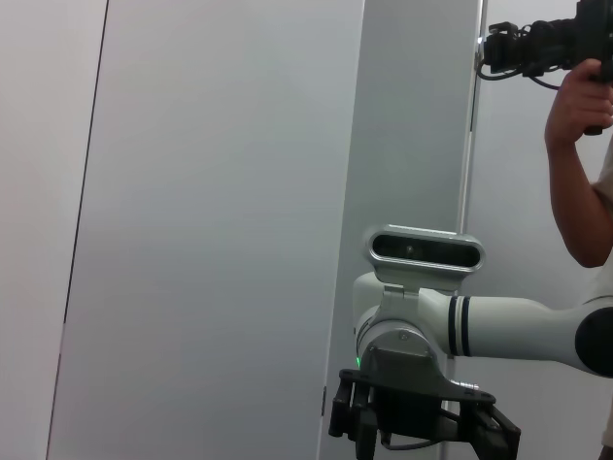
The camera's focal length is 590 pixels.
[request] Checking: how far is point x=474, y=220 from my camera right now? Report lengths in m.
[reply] around 1.43 m
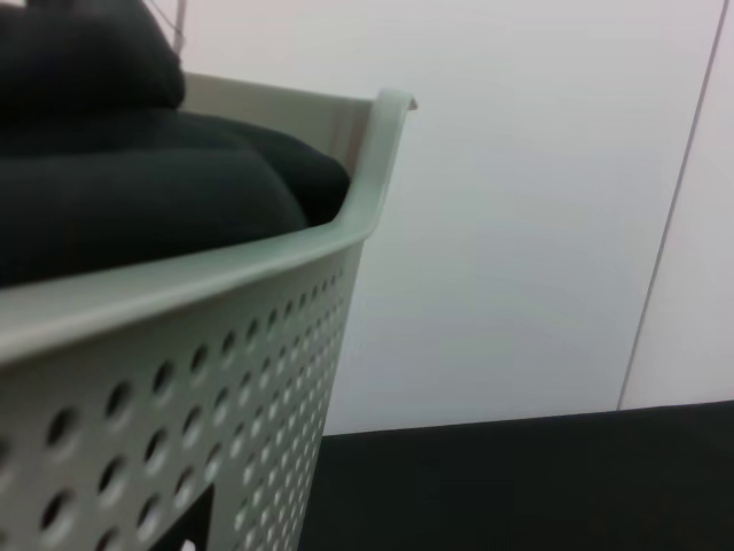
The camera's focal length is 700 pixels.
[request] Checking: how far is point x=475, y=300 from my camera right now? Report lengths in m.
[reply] around 0.53 m
